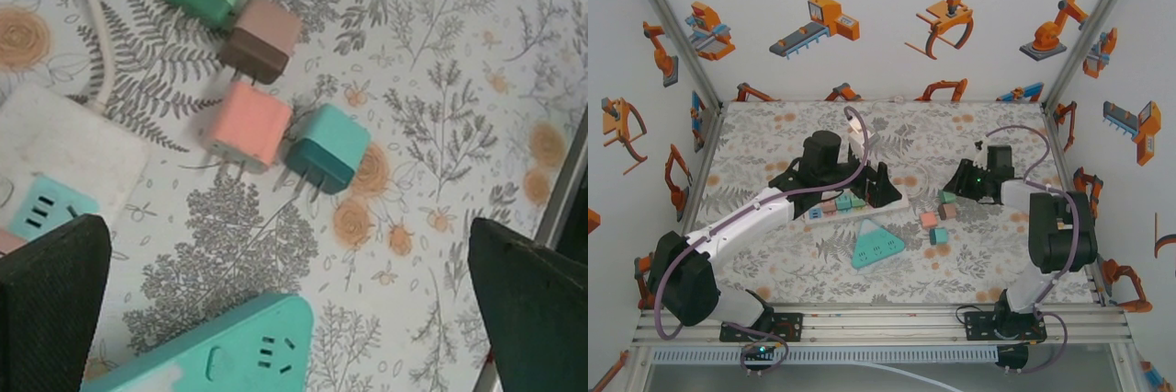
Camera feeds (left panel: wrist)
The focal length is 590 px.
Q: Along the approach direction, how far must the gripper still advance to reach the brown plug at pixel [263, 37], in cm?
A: 21.3
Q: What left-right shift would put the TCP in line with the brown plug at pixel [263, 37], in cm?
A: left 1.6
